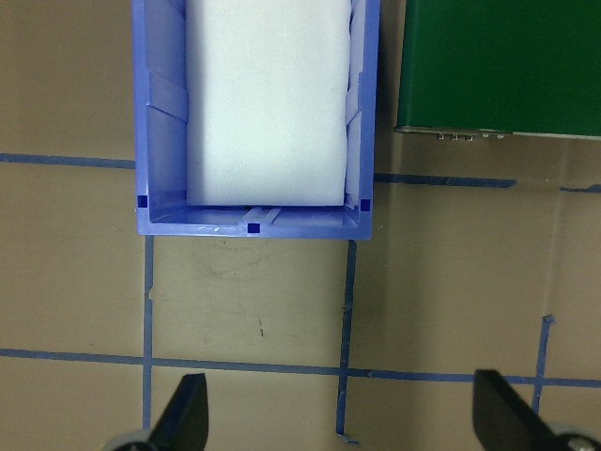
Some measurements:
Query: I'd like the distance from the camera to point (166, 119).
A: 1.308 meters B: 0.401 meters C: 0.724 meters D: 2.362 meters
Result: B: 0.401 meters
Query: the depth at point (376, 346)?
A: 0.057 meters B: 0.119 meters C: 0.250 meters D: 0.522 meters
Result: D: 0.522 meters
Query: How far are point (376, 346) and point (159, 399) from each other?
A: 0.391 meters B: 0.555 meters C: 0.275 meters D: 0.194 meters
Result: C: 0.275 meters
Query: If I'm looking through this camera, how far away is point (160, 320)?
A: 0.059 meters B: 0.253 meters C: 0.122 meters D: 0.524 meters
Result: D: 0.524 meters
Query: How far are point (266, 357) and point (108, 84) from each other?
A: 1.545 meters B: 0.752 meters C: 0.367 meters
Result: C: 0.367 meters
